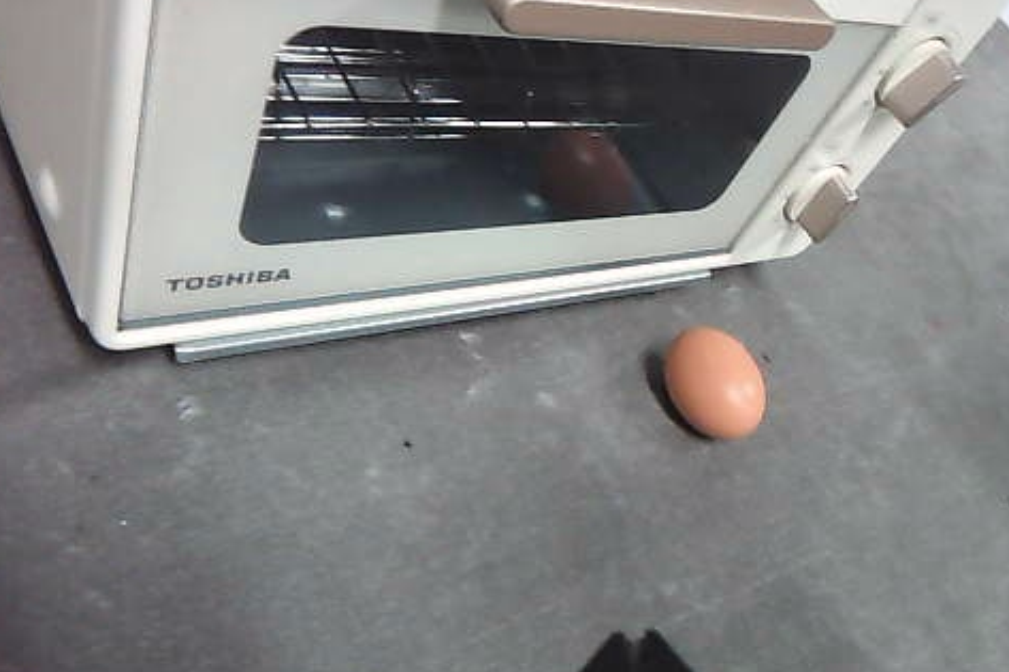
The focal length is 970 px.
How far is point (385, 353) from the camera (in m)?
0.410
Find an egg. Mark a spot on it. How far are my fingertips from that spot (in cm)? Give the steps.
Where the fingertips would meet: pixel (644, 658), depth ≈ 12.3 cm
Egg: pixel (713, 380), depth ≈ 45.0 cm
Forward = object depth - fingertip depth = 45.0 - 12.3 = 32.7 cm
Right of the fingertips ≈ 3.5 cm
Down from the fingertips ≈ -5.1 cm
Straight-line distance = √(forward² + right² + down²) = √(32.7² + 3.5² + (-5.1)²) = 33.3 cm
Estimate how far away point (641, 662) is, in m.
0.110
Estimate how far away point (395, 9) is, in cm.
26.5
